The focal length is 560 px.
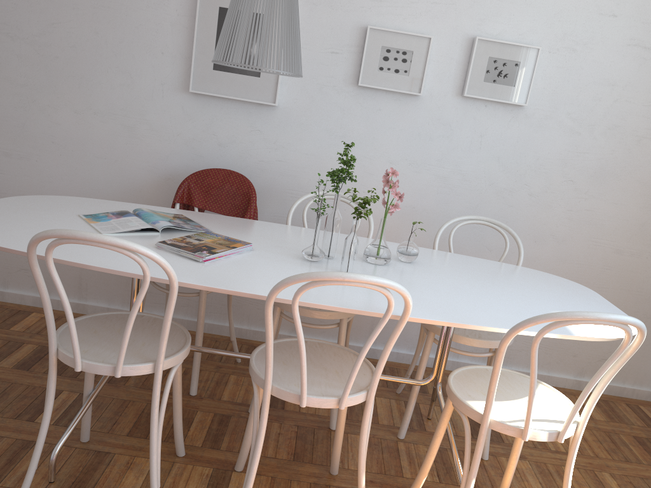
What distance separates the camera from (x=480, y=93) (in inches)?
107

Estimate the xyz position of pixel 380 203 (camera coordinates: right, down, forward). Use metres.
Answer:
(0.28, -0.26, 2.90)

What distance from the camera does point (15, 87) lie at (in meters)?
2.80

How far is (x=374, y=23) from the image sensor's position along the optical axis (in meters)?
2.68

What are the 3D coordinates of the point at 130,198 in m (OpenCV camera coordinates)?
(-1.01, -0.29, 2.93)

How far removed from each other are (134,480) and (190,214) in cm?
104

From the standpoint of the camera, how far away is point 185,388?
250cm

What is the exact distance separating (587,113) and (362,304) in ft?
6.07

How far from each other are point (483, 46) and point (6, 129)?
2.39 m

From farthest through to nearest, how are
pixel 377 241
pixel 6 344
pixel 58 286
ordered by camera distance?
pixel 6 344
pixel 377 241
pixel 58 286

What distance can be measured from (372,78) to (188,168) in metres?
1.02

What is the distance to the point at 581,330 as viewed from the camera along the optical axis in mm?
1691

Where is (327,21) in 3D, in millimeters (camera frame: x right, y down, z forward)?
(8, -1106, 2687)

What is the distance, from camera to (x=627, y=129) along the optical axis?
9.14 feet

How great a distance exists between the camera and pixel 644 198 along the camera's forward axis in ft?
9.41

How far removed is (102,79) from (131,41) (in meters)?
0.24

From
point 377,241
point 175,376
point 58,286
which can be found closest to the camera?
point 58,286

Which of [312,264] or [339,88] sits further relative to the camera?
[339,88]

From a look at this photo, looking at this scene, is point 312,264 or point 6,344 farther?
point 6,344

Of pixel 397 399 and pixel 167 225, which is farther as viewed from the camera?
pixel 397 399

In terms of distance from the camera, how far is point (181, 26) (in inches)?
107

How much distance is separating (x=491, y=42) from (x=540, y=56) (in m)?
0.26

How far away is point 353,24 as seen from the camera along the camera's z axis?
2687 mm
